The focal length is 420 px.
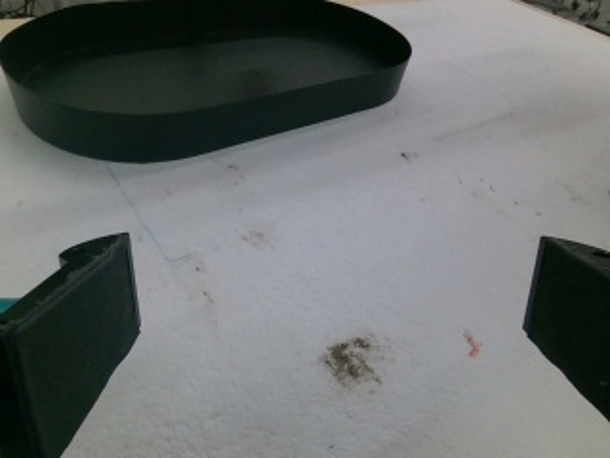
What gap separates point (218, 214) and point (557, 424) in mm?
173

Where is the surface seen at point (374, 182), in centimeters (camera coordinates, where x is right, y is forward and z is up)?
(4.3, 26.1, 2.9)

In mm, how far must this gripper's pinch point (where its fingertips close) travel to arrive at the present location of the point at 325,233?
104

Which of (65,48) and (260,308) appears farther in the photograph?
(65,48)

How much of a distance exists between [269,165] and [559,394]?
185mm

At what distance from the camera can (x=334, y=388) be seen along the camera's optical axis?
0.514 feet

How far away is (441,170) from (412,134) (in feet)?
0.15

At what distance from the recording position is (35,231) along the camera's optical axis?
7.23 inches

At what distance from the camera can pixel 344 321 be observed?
0.590ft

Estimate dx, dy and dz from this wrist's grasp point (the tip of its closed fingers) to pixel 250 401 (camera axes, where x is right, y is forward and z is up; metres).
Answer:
(-0.025, 0.033, -0.054)

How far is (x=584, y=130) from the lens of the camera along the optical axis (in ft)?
1.26

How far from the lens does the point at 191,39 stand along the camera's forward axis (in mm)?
344

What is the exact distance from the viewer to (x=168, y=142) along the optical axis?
228 millimetres

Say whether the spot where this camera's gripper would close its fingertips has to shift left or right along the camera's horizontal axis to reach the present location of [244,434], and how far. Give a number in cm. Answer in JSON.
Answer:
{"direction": "left", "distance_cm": 2.6}

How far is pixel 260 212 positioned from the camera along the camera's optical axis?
0.725 feet

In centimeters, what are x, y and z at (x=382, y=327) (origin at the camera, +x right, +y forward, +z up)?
(3.3, 18.1, -4.3)

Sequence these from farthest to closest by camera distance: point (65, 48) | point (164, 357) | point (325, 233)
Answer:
1. point (65, 48)
2. point (325, 233)
3. point (164, 357)

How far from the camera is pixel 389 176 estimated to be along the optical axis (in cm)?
26.9

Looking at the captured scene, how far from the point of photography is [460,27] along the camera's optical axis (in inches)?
22.68

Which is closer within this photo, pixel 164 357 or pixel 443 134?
pixel 164 357

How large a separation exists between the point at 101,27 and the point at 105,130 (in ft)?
0.45

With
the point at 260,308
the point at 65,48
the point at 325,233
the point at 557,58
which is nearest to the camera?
the point at 260,308

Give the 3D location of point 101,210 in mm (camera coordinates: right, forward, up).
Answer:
(-100, 200, 9)

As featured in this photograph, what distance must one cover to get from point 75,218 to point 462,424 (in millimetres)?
190

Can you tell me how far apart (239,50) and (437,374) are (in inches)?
11.92

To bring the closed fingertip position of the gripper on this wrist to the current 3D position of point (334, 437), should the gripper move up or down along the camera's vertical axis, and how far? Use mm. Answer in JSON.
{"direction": "down", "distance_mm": 65}

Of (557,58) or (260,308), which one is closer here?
(260,308)
